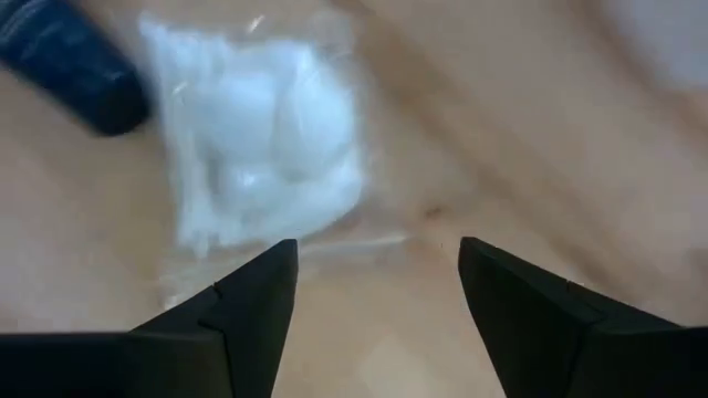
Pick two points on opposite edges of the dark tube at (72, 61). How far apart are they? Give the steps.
Physical size ≈ 3.0 cm
Endpoints: (49, 93), (97, 27)
Size in the image = √((97 − 49)² + (93 − 27)²) = 82 px
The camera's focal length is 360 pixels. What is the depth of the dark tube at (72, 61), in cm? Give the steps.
Distance from the camera = focal length × physical size / size in the image = 360 × 3.0 / 82 = 13.2 cm
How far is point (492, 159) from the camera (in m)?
0.156
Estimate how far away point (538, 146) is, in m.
0.157
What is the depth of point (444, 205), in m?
0.156
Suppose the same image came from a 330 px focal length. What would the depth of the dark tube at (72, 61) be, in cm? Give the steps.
Distance from the camera = focal length × physical size / size in the image = 330 × 3.0 / 82 = 12.1 cm
